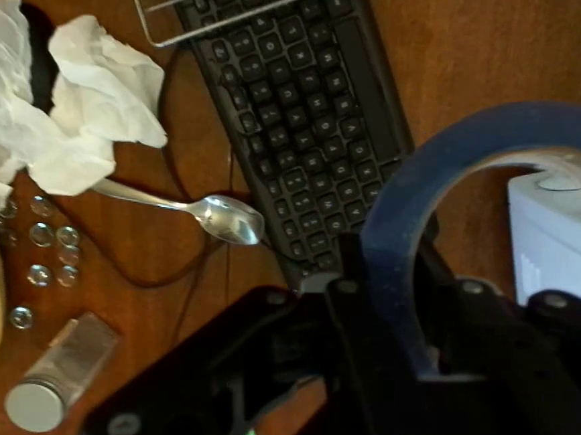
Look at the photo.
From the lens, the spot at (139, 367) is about 46.0 centimetres away.
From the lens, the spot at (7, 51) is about 36.9 centimetres away.
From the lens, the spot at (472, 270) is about 43.5 centimetres away.
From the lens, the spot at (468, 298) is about 12.3 centimetres away.
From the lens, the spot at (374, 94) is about 37.9 centimetres away.
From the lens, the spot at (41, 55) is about 38.2 centimetres away.
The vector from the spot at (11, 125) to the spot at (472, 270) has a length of 39.7 centimetres.
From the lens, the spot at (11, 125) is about 37.6 centimetres away.
